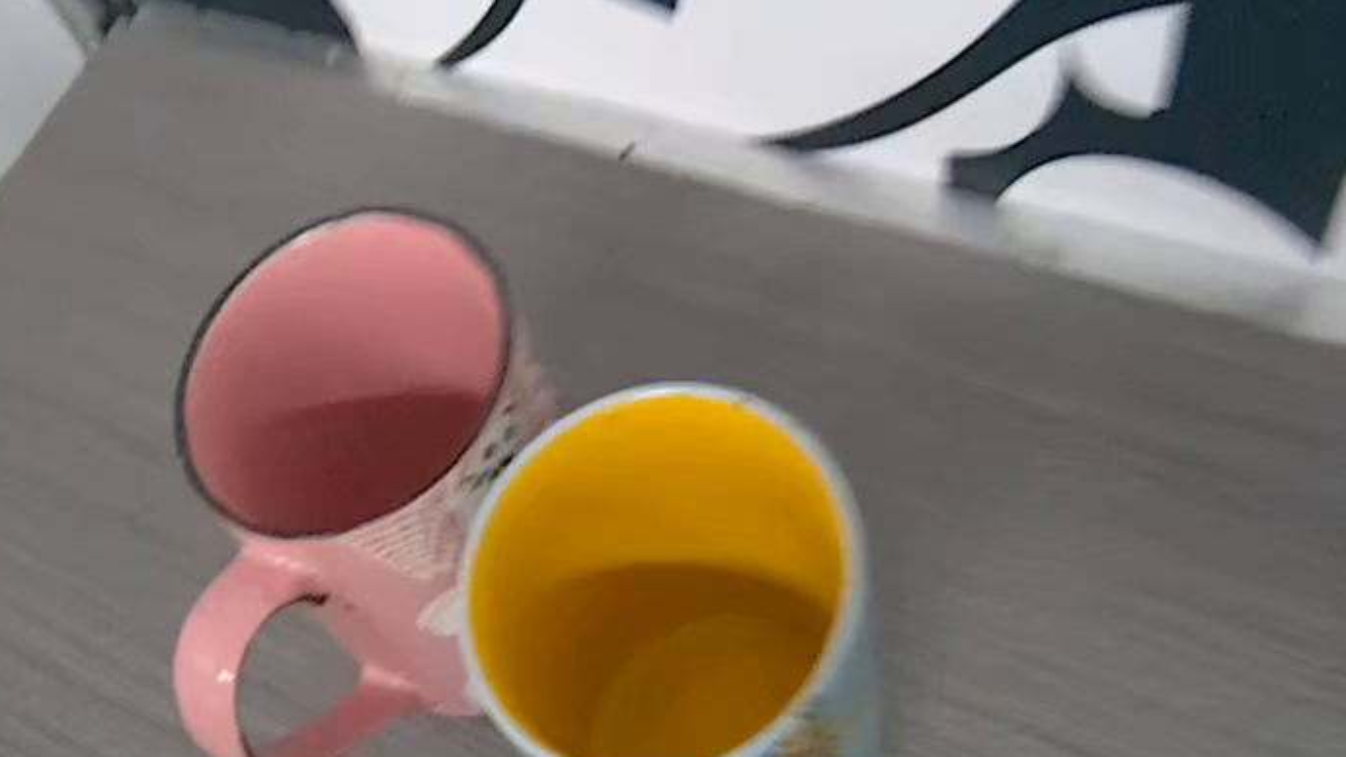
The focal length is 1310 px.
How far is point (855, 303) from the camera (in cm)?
42.7
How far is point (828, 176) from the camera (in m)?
0.47
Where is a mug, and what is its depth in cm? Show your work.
Pixel: (367, 395)
Edge pixels: (182, 454), (468, 529)
Span in pixels = sqrt((468 - 182)^2 + (529 - 454)^2) = 296 px
Real span ≈ 7.4 cm
Depth = focal length * real span / span in pixels = 1310 * 7.4 / 296 = 32.8 cm
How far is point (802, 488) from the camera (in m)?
0.28
